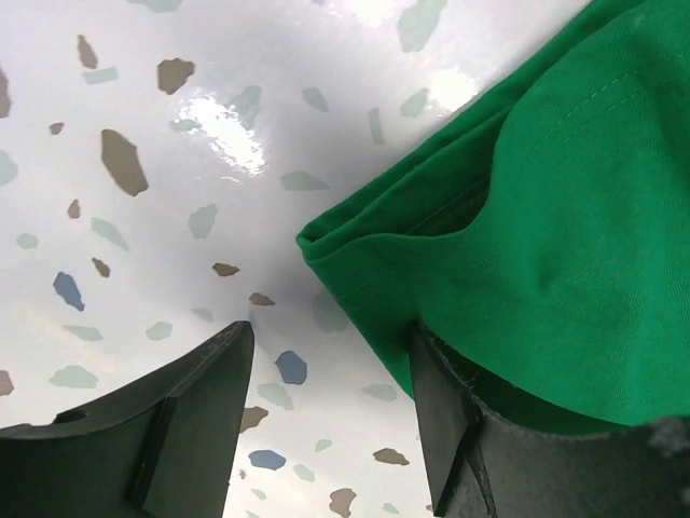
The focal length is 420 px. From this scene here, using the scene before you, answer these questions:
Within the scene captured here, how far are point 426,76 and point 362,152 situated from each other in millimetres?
28

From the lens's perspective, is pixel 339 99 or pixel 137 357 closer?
pixel 339 99

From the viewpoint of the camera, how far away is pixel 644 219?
0.129m

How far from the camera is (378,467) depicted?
18.0 cm

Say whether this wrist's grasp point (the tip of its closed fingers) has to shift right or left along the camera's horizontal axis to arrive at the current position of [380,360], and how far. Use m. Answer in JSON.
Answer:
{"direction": "right", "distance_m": 0.019}

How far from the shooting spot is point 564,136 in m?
0.122

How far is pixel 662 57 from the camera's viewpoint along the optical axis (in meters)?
0.110

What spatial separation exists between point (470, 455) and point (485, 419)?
11 millimetres

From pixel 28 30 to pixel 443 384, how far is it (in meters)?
0.150

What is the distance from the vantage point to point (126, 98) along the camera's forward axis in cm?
12.6

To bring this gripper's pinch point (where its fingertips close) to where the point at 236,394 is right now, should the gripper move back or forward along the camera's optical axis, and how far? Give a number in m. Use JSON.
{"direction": "back", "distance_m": 0.021}

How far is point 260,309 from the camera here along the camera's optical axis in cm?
15.2

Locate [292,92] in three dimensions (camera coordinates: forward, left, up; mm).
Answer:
(123, 17, 50)

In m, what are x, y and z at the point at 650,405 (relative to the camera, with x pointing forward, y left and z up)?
(0.156, -0.112, -0.054)

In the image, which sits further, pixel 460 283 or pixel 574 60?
pixel 460 283

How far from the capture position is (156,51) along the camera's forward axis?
12.0 cm

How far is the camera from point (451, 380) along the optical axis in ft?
0.305

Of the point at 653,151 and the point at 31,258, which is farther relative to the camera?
the point at 31,258

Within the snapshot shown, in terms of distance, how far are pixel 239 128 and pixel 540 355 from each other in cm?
12.8

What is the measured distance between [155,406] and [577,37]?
5.33 inches

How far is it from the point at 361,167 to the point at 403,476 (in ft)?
0.439

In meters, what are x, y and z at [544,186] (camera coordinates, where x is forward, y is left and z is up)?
(0.128, -0.059, 0.023)

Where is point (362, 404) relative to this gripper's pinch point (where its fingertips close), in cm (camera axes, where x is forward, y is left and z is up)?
(1.9, -1.2, -3.2)

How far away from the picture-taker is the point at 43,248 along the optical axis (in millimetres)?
147

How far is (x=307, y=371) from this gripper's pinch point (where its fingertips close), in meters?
0.024

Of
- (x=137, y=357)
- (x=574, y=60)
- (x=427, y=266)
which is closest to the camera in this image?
(x=574, y=60)

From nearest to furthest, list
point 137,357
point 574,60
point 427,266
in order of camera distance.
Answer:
1. point 574,60
2. point 427,266
3. point 137,357
